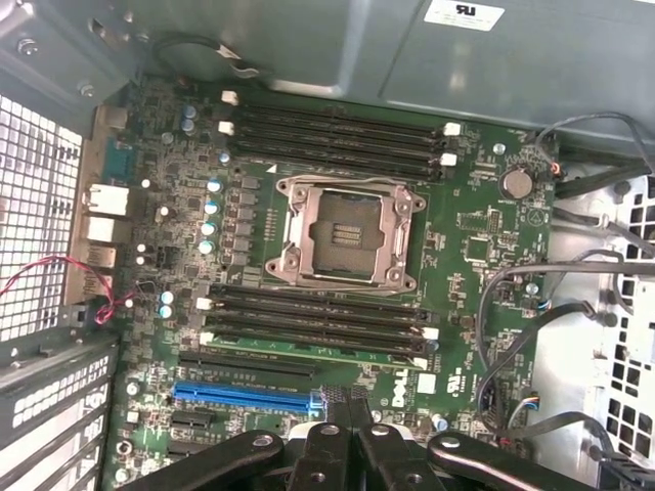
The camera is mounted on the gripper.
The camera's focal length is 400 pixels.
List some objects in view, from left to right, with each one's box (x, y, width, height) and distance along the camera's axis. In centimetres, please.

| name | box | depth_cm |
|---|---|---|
| green motherboard | [103, 78, 451, 411] | 27.6 |
| black cable | [151, 33, 109, 47] | 25.3 |
| black RAM slot | [167, 440, 44, 19] | 26.4 |
| black RAM slot | [171, 410, 42, 20] | 26.4 |
| blue PCIe slot | [173, 381, 147, 31] | 26.4 |
| black RAM slot | [179, 351, 136, 29] | 26.2 |
| black RAM slot | [206, 316, 221, 40] | 27.3 |
| black RAM slot | [209, 283, 223, 40] | 26.4 |
| black RAM slot | [213, 299, 201, 31] | 26.9 |
| black RAM slot | [232, 138, 209, 42] | 27.6 |
| metal CPU socket | [266, 175, 160, 121] | 27.6 |
| black cable | [475, 261, 180, 177] | 21.5 |
| black cable | [535, 111, 120, 63] | 25.0 |
| black cable | [543, 249, 91, 66] | 25.5 |
| black cable | [553, 207, 102, 50] | 28.1 |
| black cable | [555, 164, 95, 35] | 29.9 |

